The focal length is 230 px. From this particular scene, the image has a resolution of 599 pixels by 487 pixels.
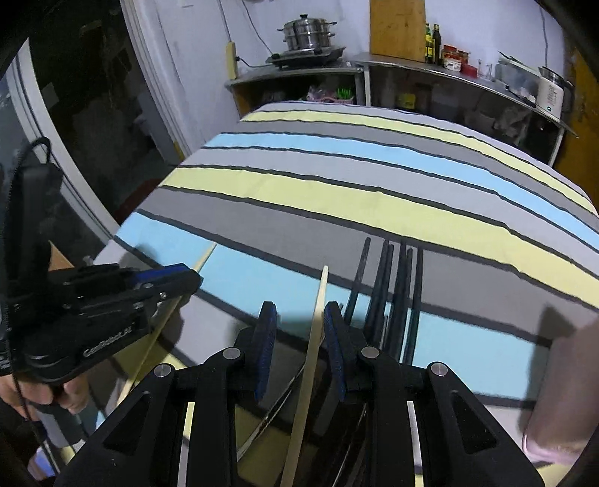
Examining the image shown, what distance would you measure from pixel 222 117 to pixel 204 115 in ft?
0.40

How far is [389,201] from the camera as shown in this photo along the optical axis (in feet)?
0.64

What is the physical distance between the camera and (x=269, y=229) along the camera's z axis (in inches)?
7.88

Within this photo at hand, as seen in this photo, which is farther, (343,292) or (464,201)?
(464,201)

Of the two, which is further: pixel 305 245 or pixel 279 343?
pixel 305 245

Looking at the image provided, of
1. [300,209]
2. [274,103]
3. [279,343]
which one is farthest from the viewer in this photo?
[274,103]

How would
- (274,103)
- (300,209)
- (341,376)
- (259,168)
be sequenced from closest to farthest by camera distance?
1. (341,376)
2. (300,209)
3. (259,168)
4. (274,103)

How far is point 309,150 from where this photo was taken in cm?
27.4

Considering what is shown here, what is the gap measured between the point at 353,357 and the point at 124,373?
0.19 m

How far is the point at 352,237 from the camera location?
179 millimetres

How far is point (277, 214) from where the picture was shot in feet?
0.69

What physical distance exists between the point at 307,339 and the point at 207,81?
127.0cm

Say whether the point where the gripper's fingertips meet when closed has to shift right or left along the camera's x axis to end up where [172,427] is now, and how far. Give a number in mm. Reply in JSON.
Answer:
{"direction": "left", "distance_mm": 40}

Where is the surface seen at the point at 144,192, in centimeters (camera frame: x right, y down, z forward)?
(-139.1, -53.0, 170.9)

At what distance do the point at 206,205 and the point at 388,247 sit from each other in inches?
7.52

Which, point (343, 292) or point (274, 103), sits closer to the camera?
point (343, 292)

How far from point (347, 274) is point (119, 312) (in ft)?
0.49

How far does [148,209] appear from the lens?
0.26 metres

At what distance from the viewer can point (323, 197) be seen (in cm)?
21.4

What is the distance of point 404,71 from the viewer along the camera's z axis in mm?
848

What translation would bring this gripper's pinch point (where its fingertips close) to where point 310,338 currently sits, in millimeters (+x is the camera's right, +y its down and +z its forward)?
(7, 18, 8)

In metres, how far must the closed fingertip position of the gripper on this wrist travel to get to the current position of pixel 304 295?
0.03

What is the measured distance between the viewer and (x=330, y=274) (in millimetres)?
164

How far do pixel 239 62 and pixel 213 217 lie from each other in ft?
4.21

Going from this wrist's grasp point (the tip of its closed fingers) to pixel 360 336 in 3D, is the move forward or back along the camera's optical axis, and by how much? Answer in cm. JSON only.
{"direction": "back", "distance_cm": 3.9}

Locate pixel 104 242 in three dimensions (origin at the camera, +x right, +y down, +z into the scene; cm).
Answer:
(-86.1, -3.7, 76.0)

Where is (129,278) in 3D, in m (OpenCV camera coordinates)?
(-0.129, 0.021, 0.142)
